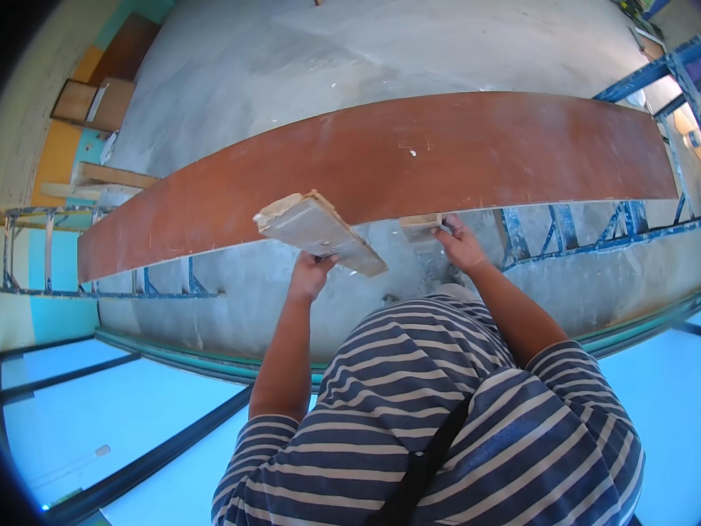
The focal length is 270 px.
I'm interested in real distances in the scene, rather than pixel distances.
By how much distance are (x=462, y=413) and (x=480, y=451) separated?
0.211ft

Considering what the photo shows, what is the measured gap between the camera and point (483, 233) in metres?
1.237

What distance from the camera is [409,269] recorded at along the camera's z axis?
4.315ft

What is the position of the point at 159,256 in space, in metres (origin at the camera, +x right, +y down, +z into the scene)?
(-0.551, -0.020, 0.629)

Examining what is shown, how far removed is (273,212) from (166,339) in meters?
2.116

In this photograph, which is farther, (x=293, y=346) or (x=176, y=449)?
(x=176, y=449)

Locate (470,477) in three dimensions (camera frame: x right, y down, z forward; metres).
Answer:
(0.085, 0.161, 0.137)

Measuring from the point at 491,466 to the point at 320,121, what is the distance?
0.608 metres

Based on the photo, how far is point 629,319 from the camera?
1021mm

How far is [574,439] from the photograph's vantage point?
12.3 centimetres

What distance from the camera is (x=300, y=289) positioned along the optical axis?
0.478m

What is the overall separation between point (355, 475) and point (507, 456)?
124 mm

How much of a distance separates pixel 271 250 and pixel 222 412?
90.4cm

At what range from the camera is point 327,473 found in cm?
17.6

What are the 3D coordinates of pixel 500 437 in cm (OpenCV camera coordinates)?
(11.2, 13.7, 15.1)

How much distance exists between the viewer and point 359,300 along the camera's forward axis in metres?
1.355

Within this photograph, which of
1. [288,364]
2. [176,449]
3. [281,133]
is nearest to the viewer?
[288,364]

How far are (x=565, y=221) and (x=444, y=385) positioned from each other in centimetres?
76.2

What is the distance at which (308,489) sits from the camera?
163 millimetres

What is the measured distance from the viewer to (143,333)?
1.744 metres

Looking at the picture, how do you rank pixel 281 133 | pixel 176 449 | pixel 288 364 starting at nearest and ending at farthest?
pixel 288 364, pixel 281 133, pixel 176 449
